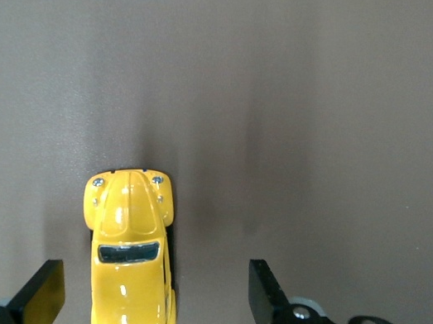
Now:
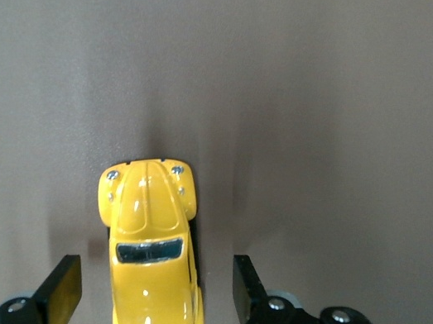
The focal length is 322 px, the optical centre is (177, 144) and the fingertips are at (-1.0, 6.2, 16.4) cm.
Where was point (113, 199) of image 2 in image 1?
[97, 204]
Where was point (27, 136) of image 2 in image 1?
[20, 143]
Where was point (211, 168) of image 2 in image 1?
[190, 178]
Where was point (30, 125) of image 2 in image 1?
[23, 132]
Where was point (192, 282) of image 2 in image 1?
[166, 283]
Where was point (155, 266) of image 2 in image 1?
[133, 266]
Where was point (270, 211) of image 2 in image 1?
[242, 218]
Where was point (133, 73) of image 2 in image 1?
[122, 89]
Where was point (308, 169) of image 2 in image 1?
[279, 181]
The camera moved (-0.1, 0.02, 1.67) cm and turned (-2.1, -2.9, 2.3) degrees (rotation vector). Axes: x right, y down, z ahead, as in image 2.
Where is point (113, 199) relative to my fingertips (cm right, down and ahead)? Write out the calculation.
Same point in image 1: (97, 204)
Lens distortion: small
Corrected for the turn = (97, 204) rotated by (2.1, 2.9, -2.3) degrees = (117, 194)
Disparity in y = 194 − 199 = -5 px, too small to triangulate
Estimated depth ≈ 14.8 cm
Right of the camera = (x − centre x) × depth ÷ focal length = (113 − 177) × 14.8 ÷ 322 = -2.9 cm
Down from the camera = (y − centre y) × depth ÷ focal length = (199 − 144) × 14.8 ÷ 322 = 2.5 cm
From the fingertips = (right, down, depth) − fingertips = (-2.9, 2.5, 14.8) − (-1.0, 6.2, 16.4) = (-1.9, -3.7, -1.6) cm
Is that point where the fingertips would close? no
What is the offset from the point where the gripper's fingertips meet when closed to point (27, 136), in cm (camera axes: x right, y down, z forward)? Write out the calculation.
Same point in image 1: (20, 143)
Lens distortion: small
Corrected for the turn = (20, 143) rotated by (2.1, 2.9, -2.3) degrees = (39, 137)
Disparity in x = 39 − 27 = 12 px
Pixels from centre = 39 − 177 = -138 px
Depth = (focal length × move right − pixels from centre × move ahead) ÷ disparity = (322 × (-0.1) − (-138) × 1.67) ÷ 12 = (-32.2 − (-230.46)) ÷ 12 = 198.26 ÷ 12 = 16.5 cm
Right of the camera = (x − centre x) × depth ÷ focal length = (27 − 177) × 16.5 ÷ 322 = -7.7 cm
Down from the camera = (y − centre y) × depth ÷ focal length = (136 − 144) × 16.5 ÷ 322 = -0.4 cm
From the fingertips = (right, down, depth) − fingertips = (-7.7, -0.4, 16.5) − (-1.0, 6.2, 16.4) = (-6.7, -6.6, 0.1) cm
Is that point where the fingertips would close? no
